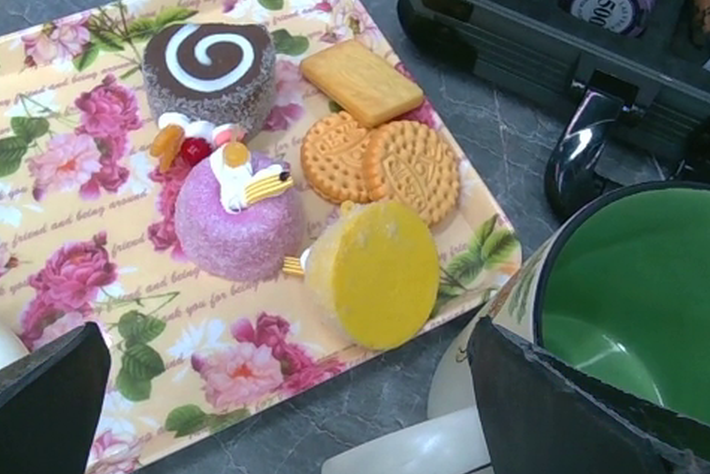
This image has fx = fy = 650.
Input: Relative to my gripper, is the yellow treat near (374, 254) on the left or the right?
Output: Right, I think.
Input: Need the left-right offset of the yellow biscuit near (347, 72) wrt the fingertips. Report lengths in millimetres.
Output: Roughly 27 mm right for the yellow biscuit near (347, 72).
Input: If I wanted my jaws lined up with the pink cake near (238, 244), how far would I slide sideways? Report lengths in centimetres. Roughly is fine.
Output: Close to 2 cm left.
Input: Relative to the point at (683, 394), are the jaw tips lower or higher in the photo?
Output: In the photo, the jaw tips appear higher than the point at (683, 394).
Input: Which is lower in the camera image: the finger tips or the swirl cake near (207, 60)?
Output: The finger tips are lower in the camera image.
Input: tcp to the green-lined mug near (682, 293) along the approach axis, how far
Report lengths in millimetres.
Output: 51 mm forward.
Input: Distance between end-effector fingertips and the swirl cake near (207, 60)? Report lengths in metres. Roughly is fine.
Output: The gap is 0.17 m.
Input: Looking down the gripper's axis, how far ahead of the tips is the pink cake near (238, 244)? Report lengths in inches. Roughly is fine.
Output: Around 3 in to go.
